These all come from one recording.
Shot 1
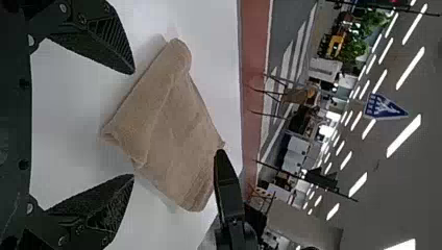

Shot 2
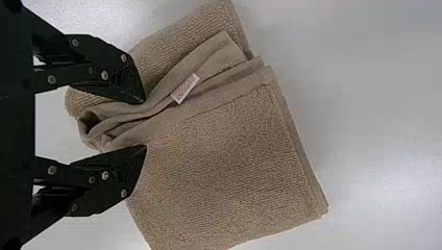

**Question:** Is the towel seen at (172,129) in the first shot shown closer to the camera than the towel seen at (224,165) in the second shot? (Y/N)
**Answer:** N

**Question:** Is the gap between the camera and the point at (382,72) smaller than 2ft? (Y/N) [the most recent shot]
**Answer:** Y

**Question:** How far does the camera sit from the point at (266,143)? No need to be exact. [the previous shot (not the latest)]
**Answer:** 20ft

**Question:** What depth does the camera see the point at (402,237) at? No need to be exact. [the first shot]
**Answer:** 12ft

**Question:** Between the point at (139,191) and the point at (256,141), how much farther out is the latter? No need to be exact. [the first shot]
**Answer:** 15ft

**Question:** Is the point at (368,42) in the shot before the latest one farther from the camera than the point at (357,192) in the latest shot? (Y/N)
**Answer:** Y

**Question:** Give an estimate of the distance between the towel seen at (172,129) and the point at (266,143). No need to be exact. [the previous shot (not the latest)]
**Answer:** 20ft

